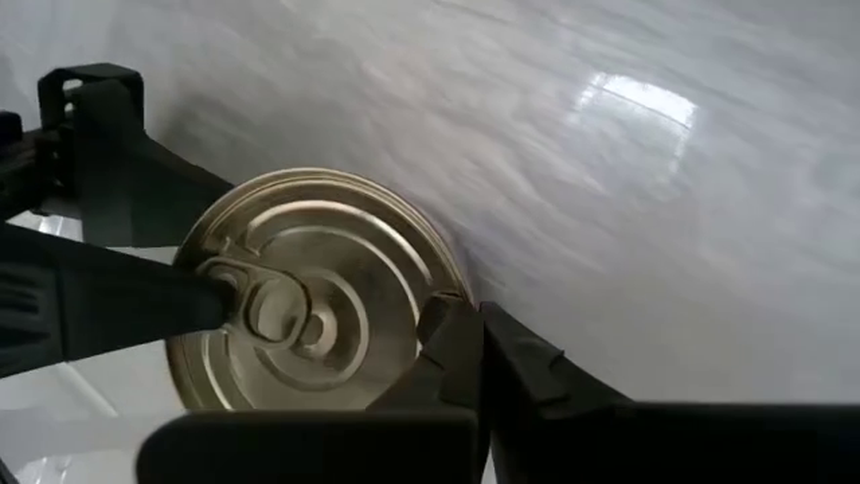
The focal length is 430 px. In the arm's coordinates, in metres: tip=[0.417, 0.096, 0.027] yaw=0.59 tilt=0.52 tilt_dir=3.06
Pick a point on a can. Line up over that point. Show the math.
Can: pixel (320, 226)
Going straight down, the gripper lands at: (503, 301)
Gap right in the image ≈ -0.041 m
Gap up in the image ≈ 0.023 m
Image right, in the arm's axes = (cos(yaw), sin(yaw)) = (cos(0.59), sin(0.59)) = (0.831, 0.556)
Image up, in the arm's axes = (-sin(yaw), cos(yaw)) = (-0.556, 0.831)
Move = gap right × image right + gap up × image up = -0.041 × (0.831, 0.556) + 0.023 × (-0.556, 0.831) = (-0.047, -0.004) m
Target = tip + move = (0.417, 0.096) + (-0.047, -0.004) = (0.370, 0.092) m
Distance to move = √((-0.047)² + (-0.004)²) = 0.047 m
Lined up before moving (within 0.02 m)? 0.047 ≥ 0.02, so no
